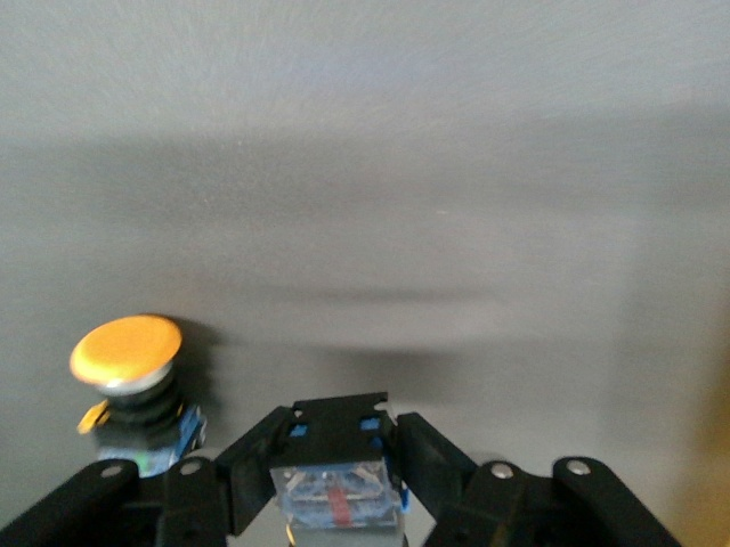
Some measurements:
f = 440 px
between the dark-bodied button at pixel (338, 483) and pixel (115, 24) which is further from camera Pixel (115, 24).
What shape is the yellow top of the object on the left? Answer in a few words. Round and flat, like a disc
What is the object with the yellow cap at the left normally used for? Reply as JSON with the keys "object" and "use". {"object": "push button", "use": "pressing to control a machine or electrical circuit"}
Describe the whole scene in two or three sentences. A plain grey, slightly shiny surface fills most of the view, with soft shadows and reflections across it. Black gripper parts reach in along the bottom edge, with a clear and blue component between them. An object with a yellow cap and a dark body is at the lower left, and a blurry brownish-yellow patch shows at the right edge.
Does pixel (427, 427) or pixel (121, 218) sit farther from the camera? Pixel (121, 218).
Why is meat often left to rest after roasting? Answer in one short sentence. Resting helps the meat keep its juices when it is cut.
Has pixel (127, 280) got more than 0.3 m of space between it and the camera? Yes or no? No.
